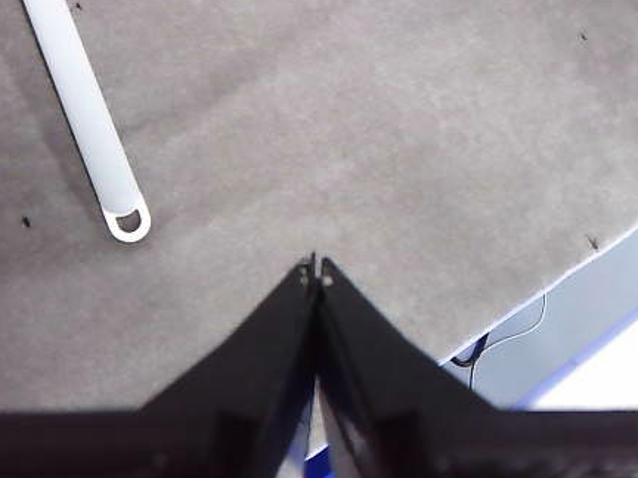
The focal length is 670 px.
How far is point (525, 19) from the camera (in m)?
0.476
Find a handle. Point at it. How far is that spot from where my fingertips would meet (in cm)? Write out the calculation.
Where the fingertips would meet: pixel (315, 280), depth ≈ 13.3 cm
Handle: pixel (56, 33), depth ≈ 32.2 cm
Forward = object depth − fingertip depth = 32.2 − 13.3 = 18.9 cm
Right of the fingertips ≈ -12.4 cm
Down from the fingertips ≈ -8.1 cm
Straight-line distance = √(forward² + right² + down²) = √(18.9² + (-12.4)² + (-8.1)²) = 24.0 cm
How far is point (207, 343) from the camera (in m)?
0.309
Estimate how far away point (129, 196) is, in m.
0.312
